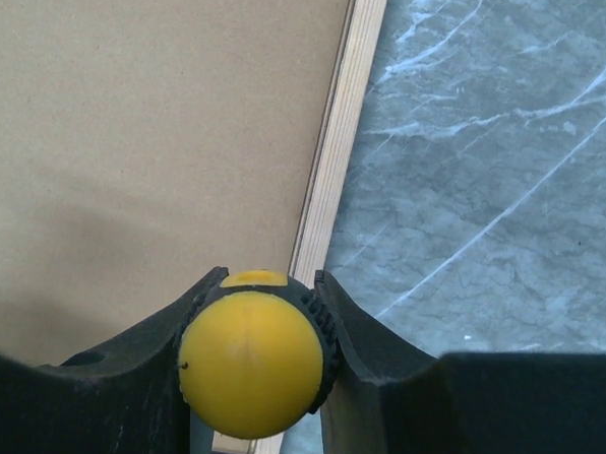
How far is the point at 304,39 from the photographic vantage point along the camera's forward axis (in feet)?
0.736

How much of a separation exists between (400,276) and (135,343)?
206 millimetres

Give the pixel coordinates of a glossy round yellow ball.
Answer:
[252, 360]

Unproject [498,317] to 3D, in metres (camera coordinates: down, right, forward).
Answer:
(0.056, 0.121, 0.278)

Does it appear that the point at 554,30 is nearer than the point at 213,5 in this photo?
No

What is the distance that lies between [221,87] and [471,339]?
0.213 meters

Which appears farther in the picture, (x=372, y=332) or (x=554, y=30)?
(x=554, y=30)

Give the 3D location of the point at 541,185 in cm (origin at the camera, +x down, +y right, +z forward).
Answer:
(-2.4, 13.8, 25.8)

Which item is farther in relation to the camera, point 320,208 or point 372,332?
point 320,208

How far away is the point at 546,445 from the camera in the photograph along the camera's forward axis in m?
0.031

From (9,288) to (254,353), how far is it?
0.783 ft

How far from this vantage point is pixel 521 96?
0.803 ft

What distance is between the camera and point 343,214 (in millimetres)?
256

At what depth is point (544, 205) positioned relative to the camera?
0.857 feet

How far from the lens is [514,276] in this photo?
271 mm

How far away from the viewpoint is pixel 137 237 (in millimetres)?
242

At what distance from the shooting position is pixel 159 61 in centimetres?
22.1

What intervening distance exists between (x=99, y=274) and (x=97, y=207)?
0.128ft
